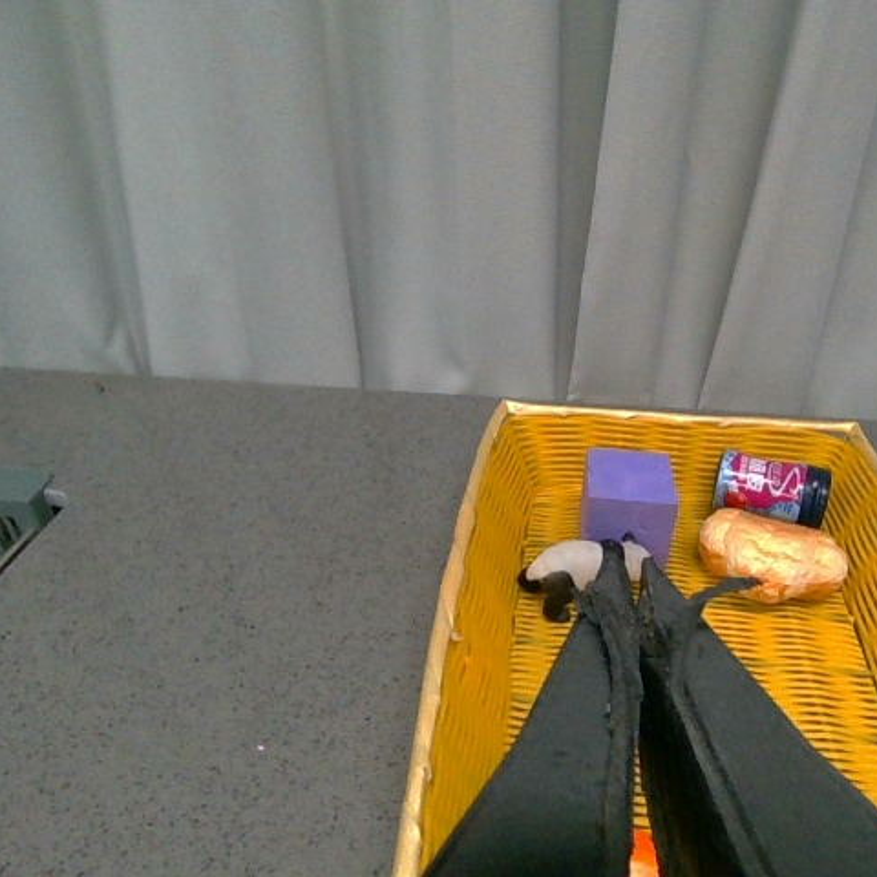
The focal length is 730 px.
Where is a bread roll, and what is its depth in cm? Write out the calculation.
Position in the image: (797, 561)
Edges: (700, 542), (844, 580)
Apparent span = √((844 - 700)² + (580 - 542)²) = 149 px
Actual span ≈ 9.2 cm
Depth = focal length × actual span / apparent span = 730 × 9.2 / 149 = 45.1 cm
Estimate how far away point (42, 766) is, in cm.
36.7
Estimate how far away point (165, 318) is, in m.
0.671
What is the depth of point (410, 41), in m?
0.542
